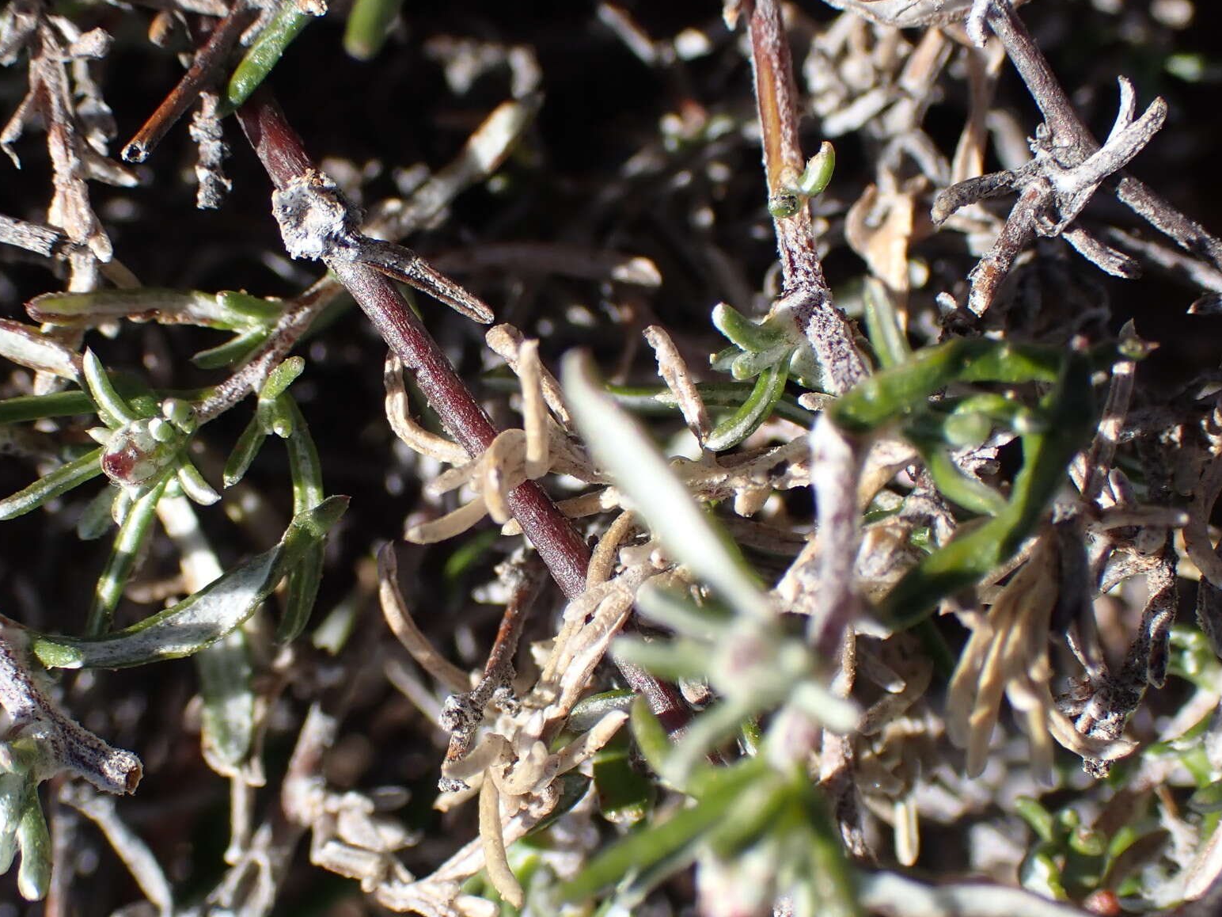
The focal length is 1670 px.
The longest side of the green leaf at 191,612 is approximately 2.0 cm.
